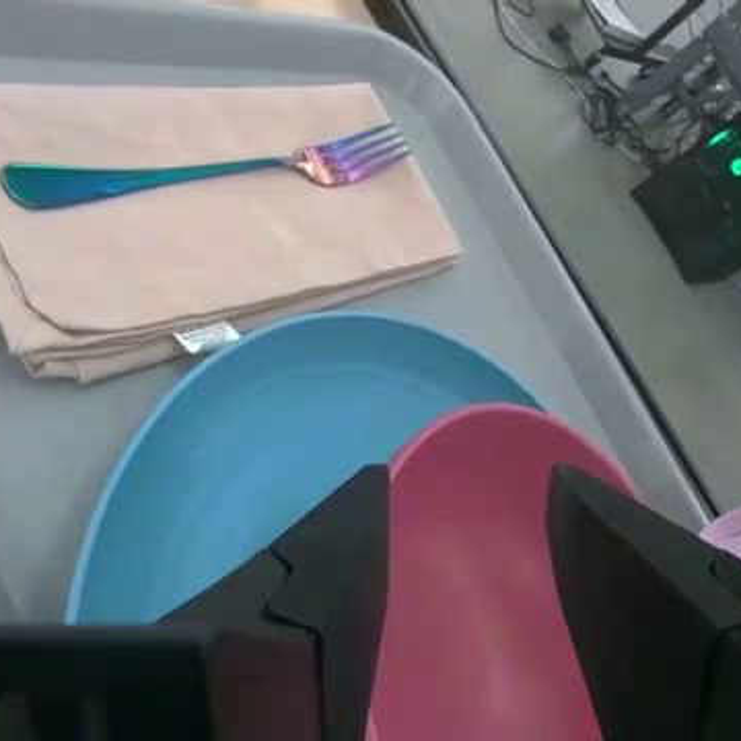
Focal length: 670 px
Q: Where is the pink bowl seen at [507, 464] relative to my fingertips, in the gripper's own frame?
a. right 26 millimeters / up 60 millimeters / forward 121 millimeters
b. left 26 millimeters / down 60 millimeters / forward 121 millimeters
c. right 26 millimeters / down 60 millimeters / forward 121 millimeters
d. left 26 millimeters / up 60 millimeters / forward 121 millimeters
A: c. right 26 millimeters / down 60 millimeters / forward 121 millimeters
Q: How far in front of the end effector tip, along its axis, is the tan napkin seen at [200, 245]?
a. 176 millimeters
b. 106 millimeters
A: a. 176 millimeters
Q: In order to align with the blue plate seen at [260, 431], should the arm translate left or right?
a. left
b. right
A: a. left
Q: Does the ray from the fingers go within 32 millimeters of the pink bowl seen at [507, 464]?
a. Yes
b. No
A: b. No
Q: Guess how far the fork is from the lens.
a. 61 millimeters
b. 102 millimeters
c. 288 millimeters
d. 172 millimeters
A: c. 288 millimeters
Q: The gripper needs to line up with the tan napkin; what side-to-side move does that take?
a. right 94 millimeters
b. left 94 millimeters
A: b. left 94 millimeters
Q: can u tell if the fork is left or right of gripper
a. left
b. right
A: a. left
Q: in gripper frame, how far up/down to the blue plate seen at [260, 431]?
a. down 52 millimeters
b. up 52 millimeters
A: a. down 52 millimeters
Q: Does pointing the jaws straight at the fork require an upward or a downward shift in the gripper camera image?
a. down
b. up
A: b. up
